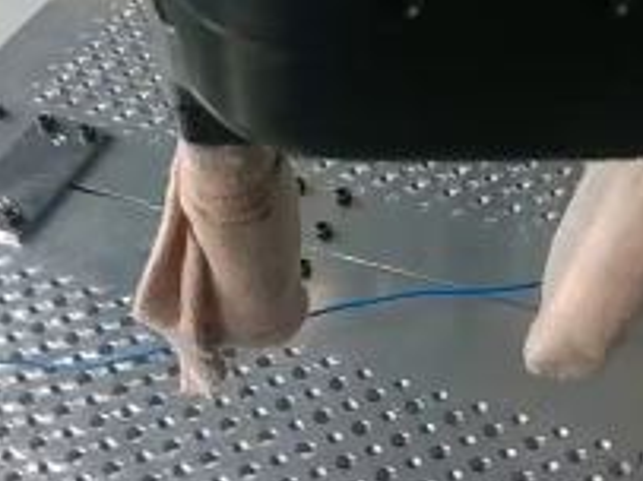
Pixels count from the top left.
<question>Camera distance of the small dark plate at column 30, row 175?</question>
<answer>59.2 centimeters</answer>
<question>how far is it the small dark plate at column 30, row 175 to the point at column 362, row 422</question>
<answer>26.7 centimeters</answer>
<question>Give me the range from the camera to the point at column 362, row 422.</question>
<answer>46.2 centimeters</answer>
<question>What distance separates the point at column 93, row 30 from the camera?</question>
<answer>70.5 centimeters</answer>
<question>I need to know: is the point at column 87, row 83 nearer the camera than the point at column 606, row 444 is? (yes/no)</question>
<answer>no</answer>
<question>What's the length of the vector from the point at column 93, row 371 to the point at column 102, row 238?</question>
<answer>9.5 centimeters</answer>
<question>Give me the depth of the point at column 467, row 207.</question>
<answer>55.9 centimeters</answer>
